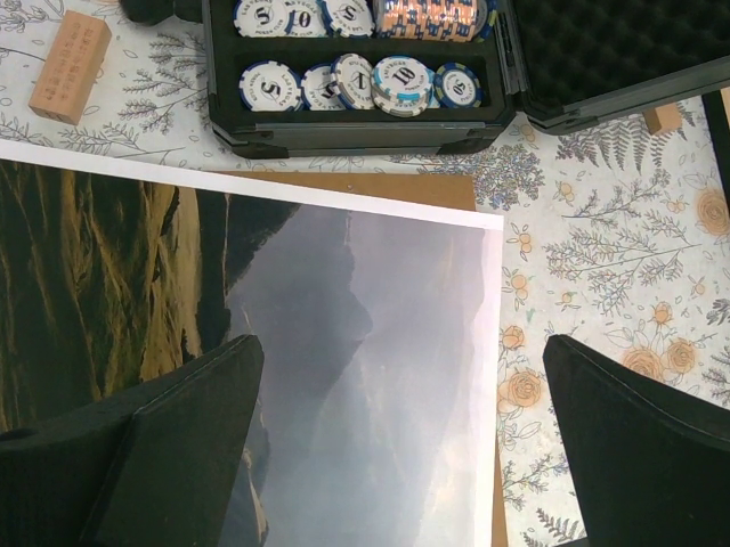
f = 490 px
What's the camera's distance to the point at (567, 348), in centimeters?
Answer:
12.5 cm
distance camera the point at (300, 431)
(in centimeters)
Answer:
32.9 cm
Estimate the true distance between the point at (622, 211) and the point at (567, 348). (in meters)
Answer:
0.331 m
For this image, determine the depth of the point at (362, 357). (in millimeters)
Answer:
344 mm
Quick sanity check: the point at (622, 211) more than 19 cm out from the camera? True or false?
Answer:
True
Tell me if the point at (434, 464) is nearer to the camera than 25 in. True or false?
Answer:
True
